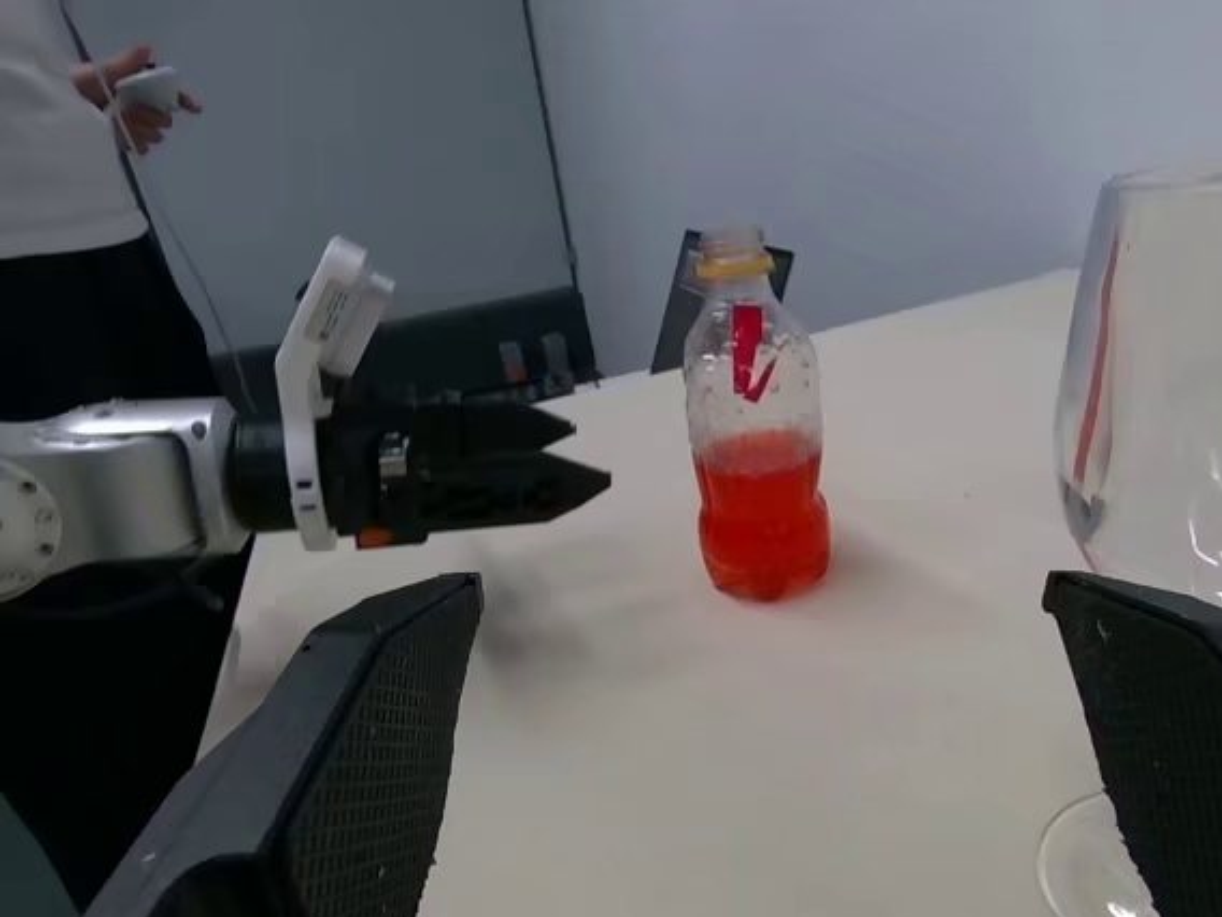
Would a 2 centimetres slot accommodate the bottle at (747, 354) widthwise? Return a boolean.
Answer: false
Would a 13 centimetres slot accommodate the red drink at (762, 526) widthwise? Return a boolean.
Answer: true
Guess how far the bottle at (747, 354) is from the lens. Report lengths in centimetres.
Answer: about 32.9 centimetres
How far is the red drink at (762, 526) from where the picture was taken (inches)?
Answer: about 14.0 inches
